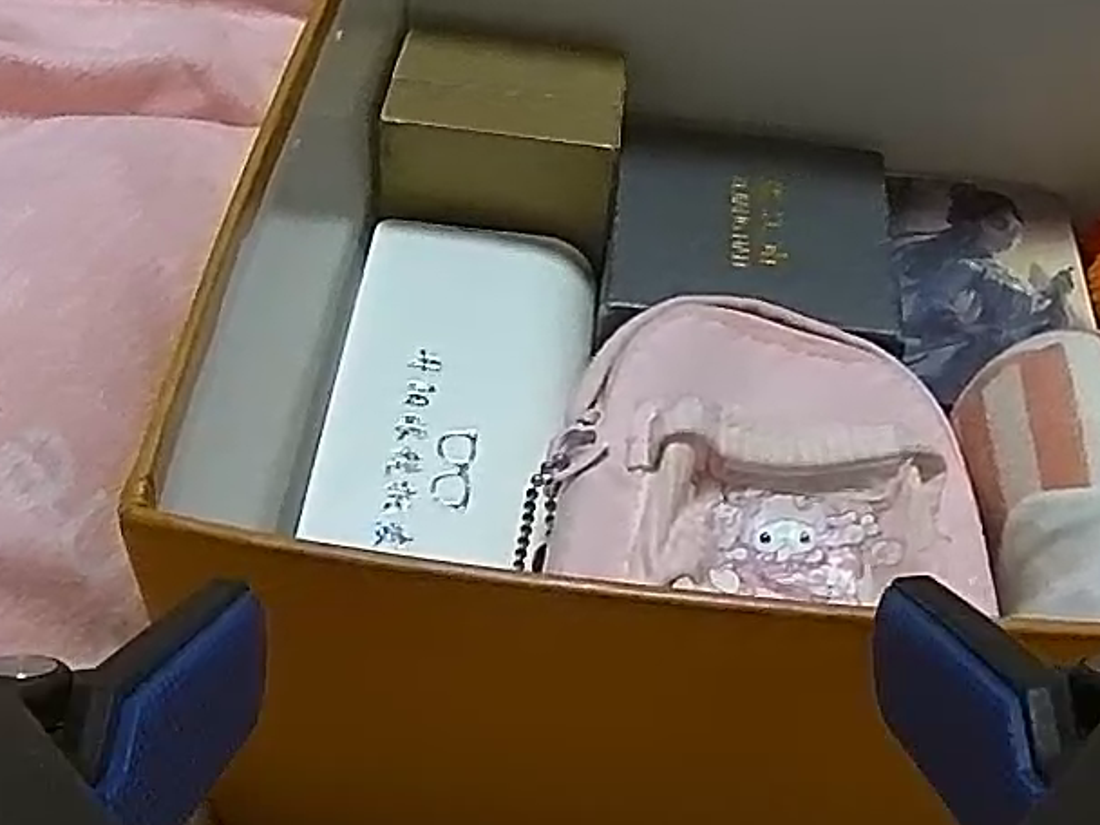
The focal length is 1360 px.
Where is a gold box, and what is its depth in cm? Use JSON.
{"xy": [502, 134], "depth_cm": 32.2}
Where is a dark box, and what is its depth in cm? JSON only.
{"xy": [748, 234], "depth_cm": 34.2}
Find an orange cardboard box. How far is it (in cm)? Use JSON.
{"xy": [567, 758], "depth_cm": 19.6}
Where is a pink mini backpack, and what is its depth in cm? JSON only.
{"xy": [757, 478], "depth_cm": 25.2}
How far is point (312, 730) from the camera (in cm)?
19.8
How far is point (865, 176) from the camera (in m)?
0.362
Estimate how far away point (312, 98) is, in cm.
25.5
